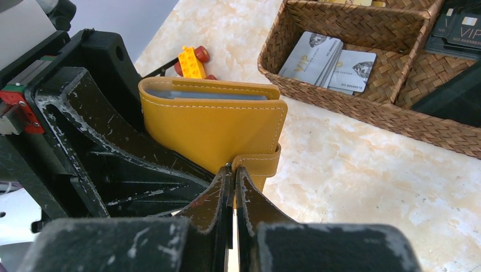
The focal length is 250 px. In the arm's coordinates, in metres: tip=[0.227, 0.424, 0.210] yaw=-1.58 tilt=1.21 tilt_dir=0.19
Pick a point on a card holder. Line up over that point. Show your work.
Card holder: pixel (223, 131)
Where the gripper would land: (304, 192)
Offset right in the picture: about 0.006 m (as if seen from straight overhead; perspective puts the point's pixel left of the landing spot)
Offset up in the picture: about 0.017 m
Picture right, in the arm's axes = (cos(yaw), sin(yaw)) = (cos(-1.58), sin(-1.58)) = (-0.009, -1.000)
Picture up, in the arm's axes = (-sin(yaw), cos(yaw)) = (1.000, -0.009)
Move = offset right * picture right + offset up * picture up = 0.006 * (-0.009, -1.000) + 0.017 * (1.000, -0.009) = (0.017, -0.006) m
Goal = tip + move = (0.227, 0.424) + (0.017, -0.006) = (0.244, 0.418) m
Length of the move = sqrt(0.017^2 + (-0.006)^2) = 0.018 m
Lined up before moving (within 0.02 m)? 0.018 < 0.02, so yes
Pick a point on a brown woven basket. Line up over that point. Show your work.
Brown woven basket: pixel (386, 31)
Where the gripper would land: (304, 192)
Offset right in the picture: about 0.114 m
Offset up in the picture: about 0.167 m
Picture right, in the arm's axes = (cos(yaw), sin(yaw)) = (cos(-1.58), sin(-1.58)) = (-0.009, -1.000)
Picture up, in the arm's axes = (-sin(yaw), cos(yaw)) = (1.000, -0.009)
Move = offset right * picture right + offset up * picture up = 0.114 * (-0.009, -1.000) + 0.167 * (1.000, -0.009) = (0.166, -0.116) m
Goal = tip + move = (0.227, 0.424) + (0.166, -0.116) = (0.393, 0.308) m
Length of the move = sqrt(0.166^2 + (-0.116)^2) = 0.203 m
Lined up before moving (within 0.02 m)? 0.203 >= 0.02, so no
